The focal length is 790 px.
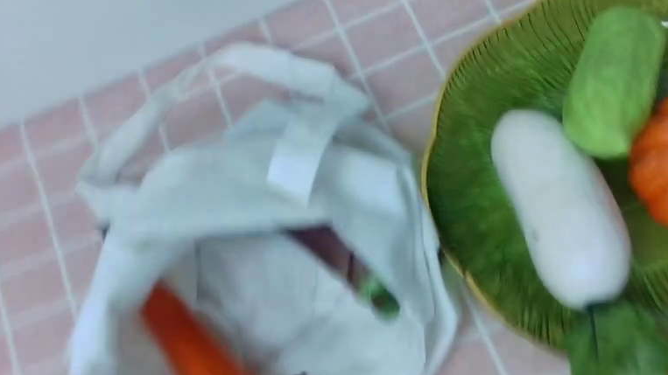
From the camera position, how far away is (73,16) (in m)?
0.484

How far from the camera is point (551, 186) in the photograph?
1.440 ft

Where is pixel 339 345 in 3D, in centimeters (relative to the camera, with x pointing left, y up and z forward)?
(-0.3, -9.1, 45.1)

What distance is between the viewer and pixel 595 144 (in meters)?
0.435

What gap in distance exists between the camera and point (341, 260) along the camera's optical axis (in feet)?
1.442

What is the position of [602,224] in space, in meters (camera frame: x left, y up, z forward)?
(-0.138, -0.020, 0.422)

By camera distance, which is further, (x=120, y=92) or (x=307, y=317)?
(x=120, y=92)

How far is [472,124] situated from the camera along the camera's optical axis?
487 mm

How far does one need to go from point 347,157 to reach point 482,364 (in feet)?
0.475

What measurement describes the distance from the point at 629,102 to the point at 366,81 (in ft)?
0.552

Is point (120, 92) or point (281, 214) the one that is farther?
point (120, 92)

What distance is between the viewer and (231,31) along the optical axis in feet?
1.835

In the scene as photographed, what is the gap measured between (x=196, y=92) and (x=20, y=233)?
0.507 feet

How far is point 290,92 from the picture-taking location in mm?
534

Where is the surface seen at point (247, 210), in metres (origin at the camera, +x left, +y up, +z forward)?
(0.044, -0.011, 0.398)

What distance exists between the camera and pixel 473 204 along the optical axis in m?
0.481

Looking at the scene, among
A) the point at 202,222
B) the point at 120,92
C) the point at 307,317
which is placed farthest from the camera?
the point at 120,92

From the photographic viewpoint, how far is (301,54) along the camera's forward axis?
54.5cm

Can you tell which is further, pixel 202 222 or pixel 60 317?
pixel 60 317

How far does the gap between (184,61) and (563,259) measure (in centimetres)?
28.9

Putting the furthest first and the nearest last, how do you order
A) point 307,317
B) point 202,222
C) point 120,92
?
1. point 120,92
2. point 307,317
3. point 202,222

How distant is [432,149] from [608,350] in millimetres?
144

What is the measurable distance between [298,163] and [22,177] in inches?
9.42
